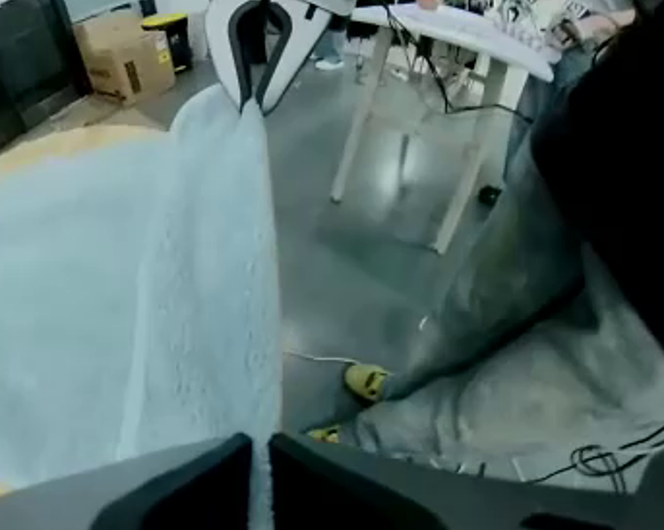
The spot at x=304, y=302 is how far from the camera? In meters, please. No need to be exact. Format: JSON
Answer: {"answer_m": 1.00}
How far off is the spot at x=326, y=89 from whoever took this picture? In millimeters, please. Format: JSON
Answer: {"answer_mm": 2147}
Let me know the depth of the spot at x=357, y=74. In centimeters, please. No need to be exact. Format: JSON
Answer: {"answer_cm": 244}
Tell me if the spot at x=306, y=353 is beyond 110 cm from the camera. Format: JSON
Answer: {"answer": false}
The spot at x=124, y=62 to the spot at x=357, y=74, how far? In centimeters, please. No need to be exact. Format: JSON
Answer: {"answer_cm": 190}
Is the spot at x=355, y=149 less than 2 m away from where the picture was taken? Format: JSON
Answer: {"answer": true}
